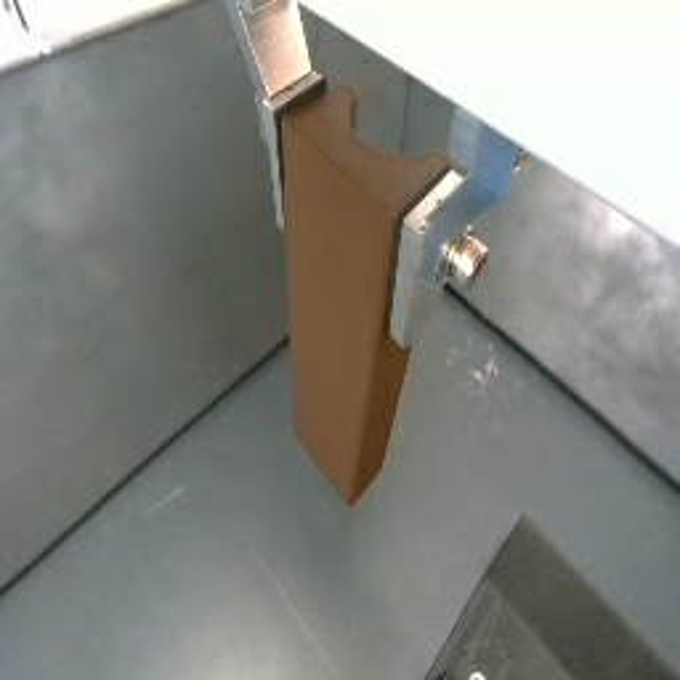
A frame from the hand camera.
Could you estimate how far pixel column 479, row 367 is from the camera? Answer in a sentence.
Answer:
Pixel column 479, row 367 lies at roughly 363 mm from the camera.
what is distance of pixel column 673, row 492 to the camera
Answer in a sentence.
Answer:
In this image, the depth of pixel column 673, row 492 is roughly 313 mm.
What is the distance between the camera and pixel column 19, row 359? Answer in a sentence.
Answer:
Relative to the camera, pixel column 19, row 359 sits at a depth of 260 mm.
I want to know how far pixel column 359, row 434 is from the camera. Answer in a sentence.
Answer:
The picture puts pixel column 359, row 434 at a depth of 176 mm.
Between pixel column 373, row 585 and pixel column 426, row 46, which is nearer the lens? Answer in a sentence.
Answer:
Looking at pixel column 426, row 46 and pixel column 373, row 585, what sits nearer the lens is pixel column 426, row 46.
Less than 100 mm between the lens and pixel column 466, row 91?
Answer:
yes
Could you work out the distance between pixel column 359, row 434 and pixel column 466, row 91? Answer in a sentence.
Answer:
In the real scene, pixel column 359, row 434 and pixel column 466, row 91 are separated by 119 mm, point to point.
